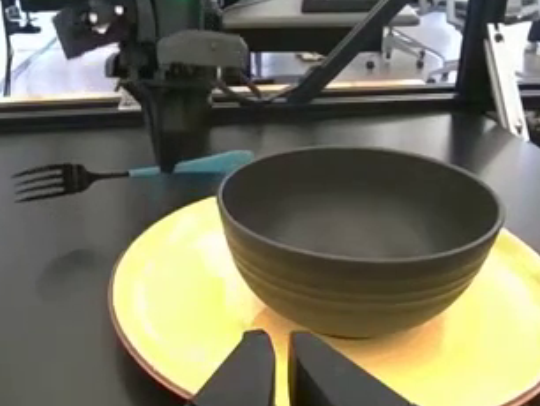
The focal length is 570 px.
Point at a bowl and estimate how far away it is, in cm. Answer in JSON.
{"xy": [360, 226], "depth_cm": 38.2}
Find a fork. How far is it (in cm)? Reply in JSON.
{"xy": [59, 179], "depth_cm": 53.9}
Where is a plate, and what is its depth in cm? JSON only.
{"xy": [470, 362], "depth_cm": 29.7}
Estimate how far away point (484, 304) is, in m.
0.34
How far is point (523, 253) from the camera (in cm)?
35.3
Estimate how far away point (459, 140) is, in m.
0.61
